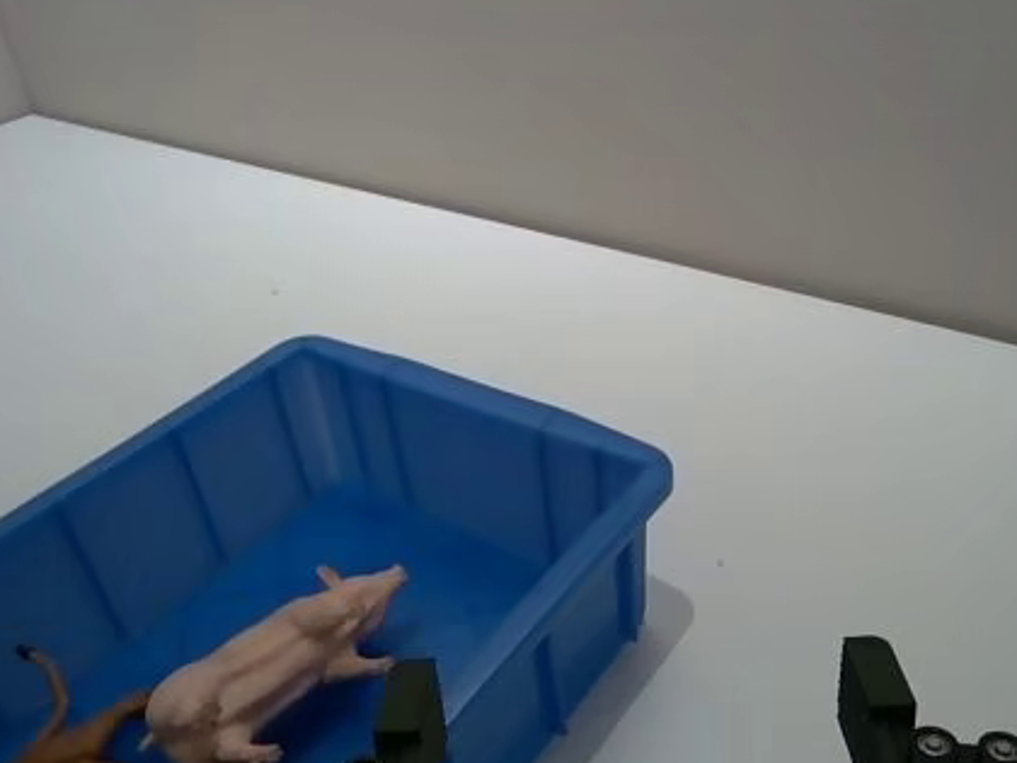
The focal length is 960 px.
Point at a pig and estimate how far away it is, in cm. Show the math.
Position in the image: (267, 662)
Endpoints: (167, 756), (391, 602)
Apparent size = √((391 − 167)² + (756 − 602)²) = 272 px
True size ≈ 8.2 cm
Distance = focal length × true size / apparent size = 960 × 8.2 / 272 = 28.9 cm
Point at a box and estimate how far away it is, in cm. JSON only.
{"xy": [500, 415], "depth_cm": 34.3}
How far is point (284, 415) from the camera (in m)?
0.38
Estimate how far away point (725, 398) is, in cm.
46.6
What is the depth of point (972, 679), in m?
0.33
